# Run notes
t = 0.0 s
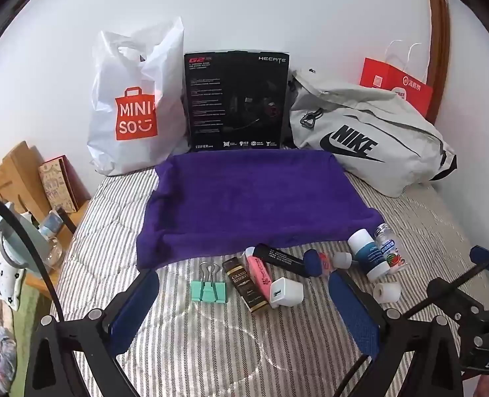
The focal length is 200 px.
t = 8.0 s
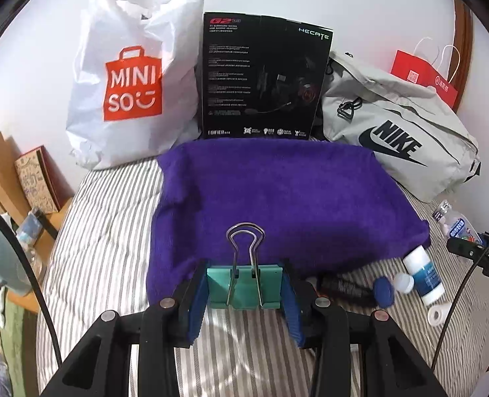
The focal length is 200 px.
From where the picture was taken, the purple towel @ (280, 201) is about 10.2 in away.
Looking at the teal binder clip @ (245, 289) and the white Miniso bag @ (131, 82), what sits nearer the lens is the teal binder clip.
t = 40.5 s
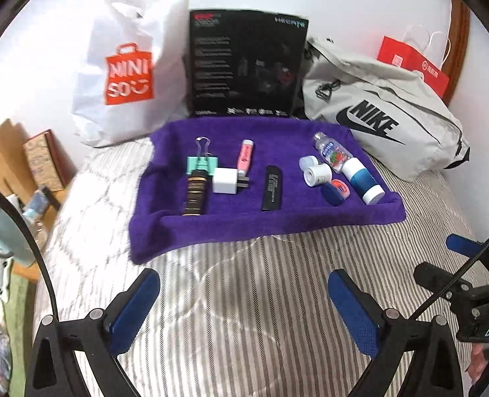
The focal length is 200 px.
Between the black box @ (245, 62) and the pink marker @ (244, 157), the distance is 7.5 in.
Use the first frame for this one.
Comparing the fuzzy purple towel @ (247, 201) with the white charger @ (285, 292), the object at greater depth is the fuzzy purple towel.
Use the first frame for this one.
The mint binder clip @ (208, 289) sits 8.5 in from the camera.
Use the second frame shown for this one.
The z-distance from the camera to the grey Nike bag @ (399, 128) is 10.7 in.
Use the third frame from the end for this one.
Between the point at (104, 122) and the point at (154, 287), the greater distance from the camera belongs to the point at (104, 122).
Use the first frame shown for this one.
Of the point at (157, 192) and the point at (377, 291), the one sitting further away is the point at (157, 192).
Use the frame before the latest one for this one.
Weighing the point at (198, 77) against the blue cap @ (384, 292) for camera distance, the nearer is the blue cap @ (384, 292).
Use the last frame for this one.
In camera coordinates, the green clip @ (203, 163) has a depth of 10.9 in.
